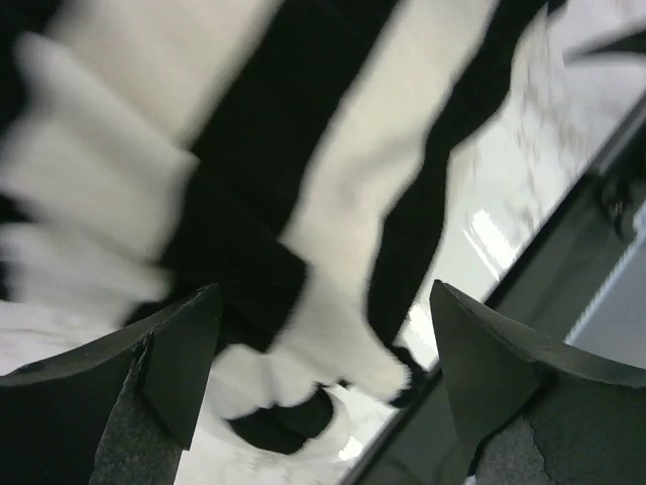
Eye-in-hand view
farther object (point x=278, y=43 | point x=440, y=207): point x=440, y=207
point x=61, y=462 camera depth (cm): 6.5
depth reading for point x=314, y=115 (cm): 21.1
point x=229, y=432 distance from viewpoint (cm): 30.7
